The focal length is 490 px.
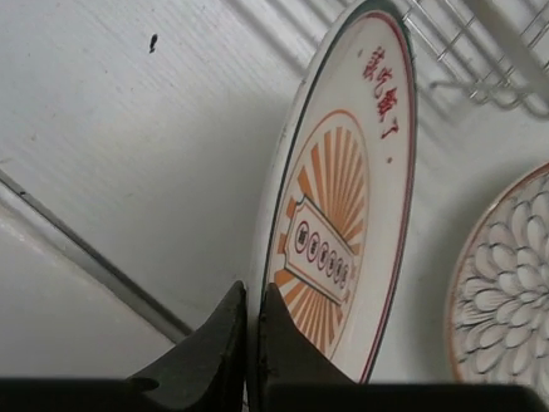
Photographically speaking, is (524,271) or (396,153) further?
(524,271)

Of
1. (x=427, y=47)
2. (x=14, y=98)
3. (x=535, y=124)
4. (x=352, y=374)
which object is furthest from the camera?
(x=535, y=124)

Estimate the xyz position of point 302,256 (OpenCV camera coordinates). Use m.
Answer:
(0.010, 0.018, 0.170)

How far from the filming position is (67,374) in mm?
274

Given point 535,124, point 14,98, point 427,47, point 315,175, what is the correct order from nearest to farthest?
point 315,175
point 14,98
point 427,47
point 535,124

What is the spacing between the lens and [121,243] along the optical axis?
10.95 inches

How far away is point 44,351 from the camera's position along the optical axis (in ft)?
0.89

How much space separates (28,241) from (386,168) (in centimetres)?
19.0

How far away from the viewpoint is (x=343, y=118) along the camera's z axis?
0.18m

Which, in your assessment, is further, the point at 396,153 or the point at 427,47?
the point at 427,47

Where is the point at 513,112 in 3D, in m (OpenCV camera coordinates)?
(0.158, -0.062, 0.329)

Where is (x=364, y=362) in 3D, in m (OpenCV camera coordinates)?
(0.044, 0.075, 0.232)

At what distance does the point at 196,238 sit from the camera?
0.944 ft

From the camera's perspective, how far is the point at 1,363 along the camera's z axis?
266mm

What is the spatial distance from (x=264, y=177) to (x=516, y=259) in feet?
0.61

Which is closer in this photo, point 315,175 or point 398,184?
point 315,175

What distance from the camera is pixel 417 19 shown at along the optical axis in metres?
0.30

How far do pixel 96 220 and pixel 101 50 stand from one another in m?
0.09

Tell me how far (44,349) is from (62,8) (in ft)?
0.60

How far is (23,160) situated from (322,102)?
7.09 inches

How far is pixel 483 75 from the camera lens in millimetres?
320

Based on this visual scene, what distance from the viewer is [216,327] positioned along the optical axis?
0.10 meters

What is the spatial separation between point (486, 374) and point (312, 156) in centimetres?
25.6
